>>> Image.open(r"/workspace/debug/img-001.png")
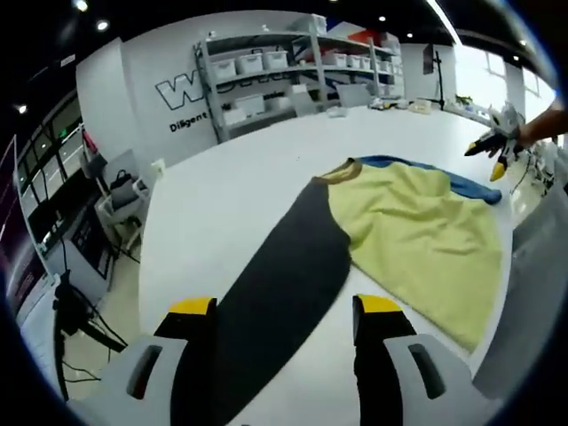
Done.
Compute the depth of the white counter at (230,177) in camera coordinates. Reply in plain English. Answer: The camera is separated from the white counter at (230,177) by 0.5 meters.
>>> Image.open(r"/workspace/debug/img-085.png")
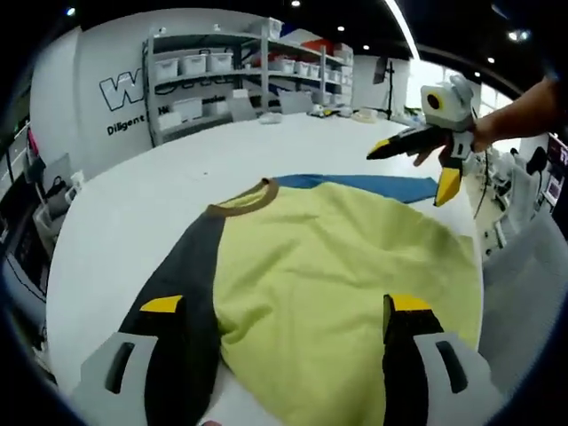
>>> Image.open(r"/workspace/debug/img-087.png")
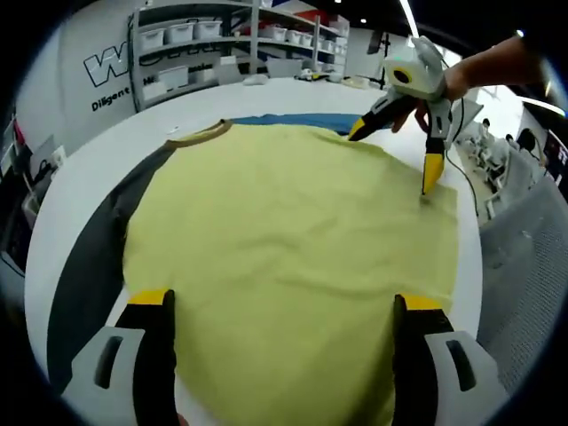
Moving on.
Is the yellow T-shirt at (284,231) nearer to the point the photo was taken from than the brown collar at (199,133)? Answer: Yep
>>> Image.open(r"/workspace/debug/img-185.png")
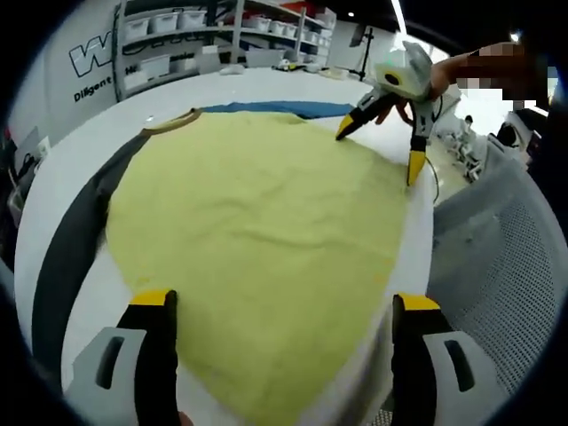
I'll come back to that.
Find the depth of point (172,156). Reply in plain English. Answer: The z-distance from the camera to point (172,156) is 0.2 meters.
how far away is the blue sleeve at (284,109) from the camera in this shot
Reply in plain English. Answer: Along the camera's viewing axis, the blue sleeve at (284,109) is 0.4 meters out.
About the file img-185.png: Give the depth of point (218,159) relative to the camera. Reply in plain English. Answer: As far as I can tell, point (218,159) is 0.2 meters from the camera.
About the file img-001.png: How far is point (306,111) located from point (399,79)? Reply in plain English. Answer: As the crow flies, point (306,111) to point (399,79) is 3.4 meters.
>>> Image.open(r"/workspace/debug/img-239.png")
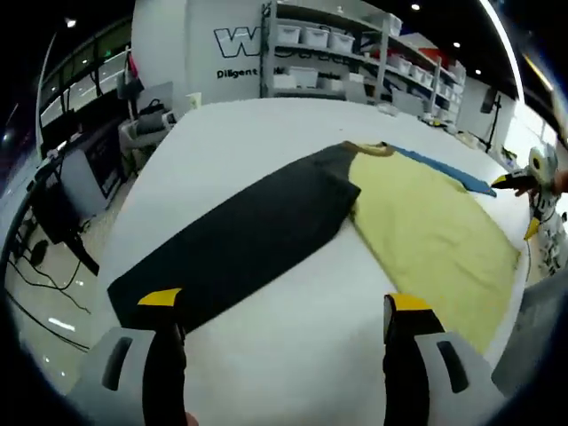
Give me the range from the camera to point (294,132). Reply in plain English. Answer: From where the picture was taken, point (294,132) is about 0.4 meters away.
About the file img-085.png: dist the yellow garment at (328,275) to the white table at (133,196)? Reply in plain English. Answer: The yellow garment at (328,275) and the white table at (133,196) sit about 0.5 meters from each other.
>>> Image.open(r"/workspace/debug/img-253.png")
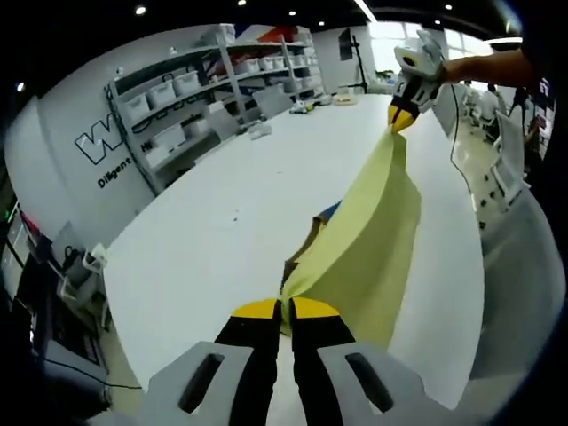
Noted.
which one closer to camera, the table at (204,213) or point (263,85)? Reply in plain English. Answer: Looking at the table at (204,213) and point (263,85), what sits nearer the lens is the table at (204,213).
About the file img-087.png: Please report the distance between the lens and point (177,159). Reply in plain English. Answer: Point (177,159) is at a depth of 0.2 meters.
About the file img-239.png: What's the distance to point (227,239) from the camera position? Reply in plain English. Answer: Point (227,239) has a depth from the camera of 0.2 meters.
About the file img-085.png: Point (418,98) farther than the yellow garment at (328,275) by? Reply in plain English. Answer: From the viewpoint, point (418,98) is farther than the yellow garment at (328,275) by approximately 3.3 meters.
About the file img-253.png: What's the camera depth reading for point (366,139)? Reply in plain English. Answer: From where the picture was taken, point (366,139) is about 0.7 meters away.
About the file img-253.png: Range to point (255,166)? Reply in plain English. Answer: Along the camera's viewing axis, point (255,166) is 0.7 meters out.
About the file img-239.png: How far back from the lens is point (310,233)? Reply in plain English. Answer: Looking through the camera, point (310,233) is about 0.2 meters away.
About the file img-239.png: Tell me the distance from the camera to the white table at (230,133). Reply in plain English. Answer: The white table at (230,133) is at a depth of 0.4 meters.
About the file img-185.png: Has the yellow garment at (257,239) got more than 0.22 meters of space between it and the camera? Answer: Nope
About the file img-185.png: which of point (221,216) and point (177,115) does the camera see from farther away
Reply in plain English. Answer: As for point (221,216) and point (177,115), the farther away is point (177,115).
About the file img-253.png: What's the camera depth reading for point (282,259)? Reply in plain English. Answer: The range from the camera to point (282,259) is 0.4 meters.
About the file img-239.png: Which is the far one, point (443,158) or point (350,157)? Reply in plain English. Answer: Between point (443,158) and point (350,157), the one lying at greater depth is point (443,158).
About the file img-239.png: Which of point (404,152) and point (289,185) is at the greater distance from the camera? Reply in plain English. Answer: Of point (404,152) and point (289,185), the more distant from the viewpoint is point (404,152).
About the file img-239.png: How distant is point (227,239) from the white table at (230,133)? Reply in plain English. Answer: Straight-line distance, the white table at (230,133) to point (227,239): 0.3 meters.
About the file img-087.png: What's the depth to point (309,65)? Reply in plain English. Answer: The distance from the camera to point (309,65) is 2.8 meters.
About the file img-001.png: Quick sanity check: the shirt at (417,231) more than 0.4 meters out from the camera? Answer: Nope
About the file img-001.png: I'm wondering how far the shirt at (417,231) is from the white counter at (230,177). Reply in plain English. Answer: The shirt at (417,231) lies at a distance from the white counter at (230,177) of about 0.5 meters.
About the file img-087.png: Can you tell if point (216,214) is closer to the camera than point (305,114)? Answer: Yep
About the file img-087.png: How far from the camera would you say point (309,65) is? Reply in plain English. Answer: The range from the camera to point (309,65) is 2.8 meters.
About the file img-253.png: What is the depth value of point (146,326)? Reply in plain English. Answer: Point (146,326) lies at roughly 0.3 meters from the camera.
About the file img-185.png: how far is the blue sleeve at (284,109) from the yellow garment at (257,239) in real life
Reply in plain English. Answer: Going straight from the yellow garment at (257,239) to the blue sleeve at (284,109) covers 0.3 meters.
